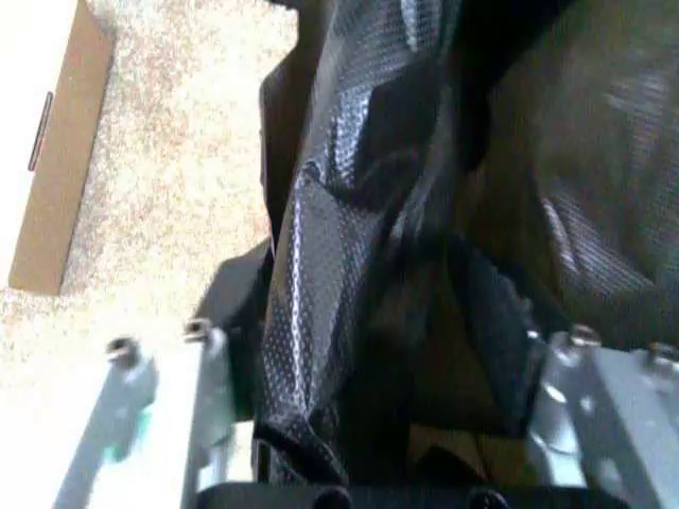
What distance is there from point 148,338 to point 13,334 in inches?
4.13

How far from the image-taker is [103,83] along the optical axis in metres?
0.317

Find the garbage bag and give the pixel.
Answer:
[340,223]

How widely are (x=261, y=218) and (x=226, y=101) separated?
0.098 metres

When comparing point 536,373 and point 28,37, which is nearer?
point 536,373

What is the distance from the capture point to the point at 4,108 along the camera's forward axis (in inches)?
9.94

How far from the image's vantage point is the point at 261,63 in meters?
0.356

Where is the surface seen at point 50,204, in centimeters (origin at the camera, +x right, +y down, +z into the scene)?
(-23.0, -3.3, 26.9)

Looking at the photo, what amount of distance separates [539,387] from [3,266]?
32.8 cm

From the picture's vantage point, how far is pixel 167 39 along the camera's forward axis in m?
0.341

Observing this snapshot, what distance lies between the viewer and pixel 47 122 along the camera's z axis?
0.259m

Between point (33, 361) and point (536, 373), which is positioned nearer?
point (536, 373)

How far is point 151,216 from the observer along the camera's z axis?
12.45 inches

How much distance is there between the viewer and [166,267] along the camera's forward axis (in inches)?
12.32

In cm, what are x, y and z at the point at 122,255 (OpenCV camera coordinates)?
(-19.6, -0.3, 30.7)

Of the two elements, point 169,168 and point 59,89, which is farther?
point 169,168

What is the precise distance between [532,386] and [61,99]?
0.347 m

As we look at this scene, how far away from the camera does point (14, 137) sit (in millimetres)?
251
